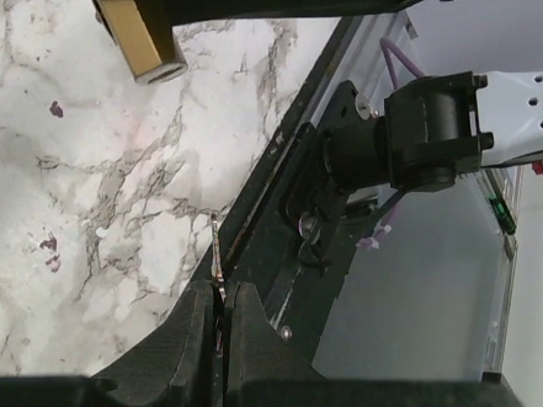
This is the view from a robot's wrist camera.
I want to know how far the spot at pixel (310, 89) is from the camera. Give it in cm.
Close to 49.0cm.
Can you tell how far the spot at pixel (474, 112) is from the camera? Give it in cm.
It's roughly 38.5cm from the lens.
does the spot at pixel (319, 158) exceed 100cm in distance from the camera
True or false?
false
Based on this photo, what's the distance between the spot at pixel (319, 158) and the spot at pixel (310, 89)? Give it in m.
My estimate is 0.074m.
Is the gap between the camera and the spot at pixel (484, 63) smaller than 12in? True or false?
false
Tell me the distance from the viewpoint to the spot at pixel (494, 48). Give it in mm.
It's 659mm away.
